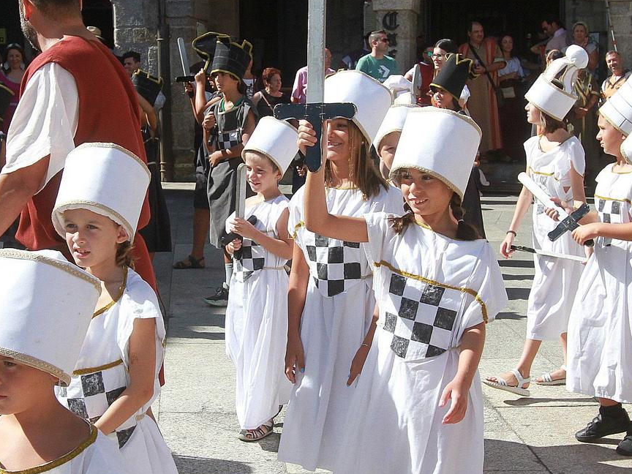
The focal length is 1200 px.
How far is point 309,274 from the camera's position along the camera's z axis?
5.14 meters

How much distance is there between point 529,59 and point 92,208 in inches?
633

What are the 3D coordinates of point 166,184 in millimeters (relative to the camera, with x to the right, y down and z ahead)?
(-2199, -767, 17568)

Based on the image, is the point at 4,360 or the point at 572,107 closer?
the point at 4,360

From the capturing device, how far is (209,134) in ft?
33.2

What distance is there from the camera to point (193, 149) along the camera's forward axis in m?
18.1

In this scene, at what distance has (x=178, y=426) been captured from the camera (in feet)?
20.3

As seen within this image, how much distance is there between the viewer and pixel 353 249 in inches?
205

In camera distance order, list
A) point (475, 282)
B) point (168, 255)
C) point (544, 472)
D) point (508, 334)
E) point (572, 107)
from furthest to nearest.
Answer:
1. point (168, 255)
2. point (508, 334)
3. point (572, 107)
4. point (544, 472)
5. point (475, 282)

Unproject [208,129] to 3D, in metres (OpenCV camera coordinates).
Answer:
(-0.90, -0.91, 10.08)

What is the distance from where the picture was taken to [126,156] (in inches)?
133

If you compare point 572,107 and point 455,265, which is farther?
point 572,107

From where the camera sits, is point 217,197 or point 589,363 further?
point 217,197

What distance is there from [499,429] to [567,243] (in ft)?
3.88

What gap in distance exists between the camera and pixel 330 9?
19671 mm

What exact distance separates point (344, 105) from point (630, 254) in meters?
2.93

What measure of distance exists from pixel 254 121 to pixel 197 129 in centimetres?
345

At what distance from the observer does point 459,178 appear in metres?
3.92

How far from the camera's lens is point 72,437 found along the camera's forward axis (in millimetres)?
2687

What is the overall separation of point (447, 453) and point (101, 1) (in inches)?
669

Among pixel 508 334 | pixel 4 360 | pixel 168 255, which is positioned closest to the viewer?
pixel 4 360

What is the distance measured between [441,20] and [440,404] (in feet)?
53.0

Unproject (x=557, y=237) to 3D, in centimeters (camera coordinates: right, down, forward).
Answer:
(132, 0, 658)
